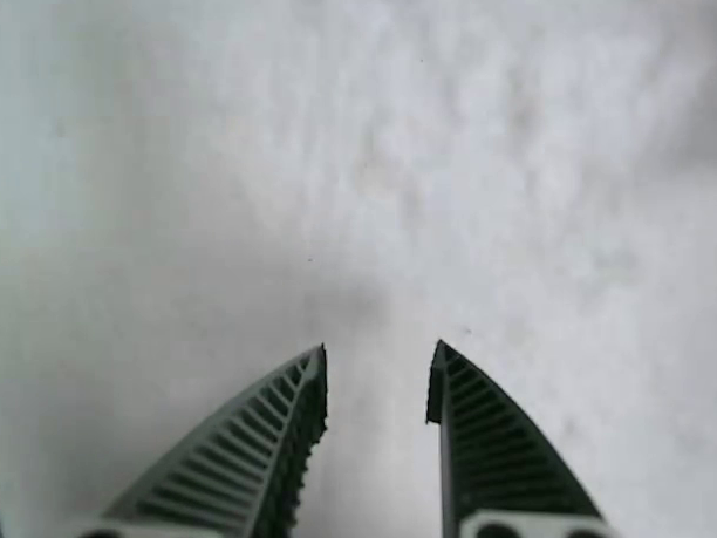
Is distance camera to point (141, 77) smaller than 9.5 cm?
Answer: no
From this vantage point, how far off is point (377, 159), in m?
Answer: 0.150 m
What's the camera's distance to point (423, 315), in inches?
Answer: 5.9 in
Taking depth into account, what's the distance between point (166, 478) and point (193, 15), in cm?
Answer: 13.2 cm
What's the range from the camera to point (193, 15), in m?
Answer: 0.158 m
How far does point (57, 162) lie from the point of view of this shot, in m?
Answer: 0.169 m
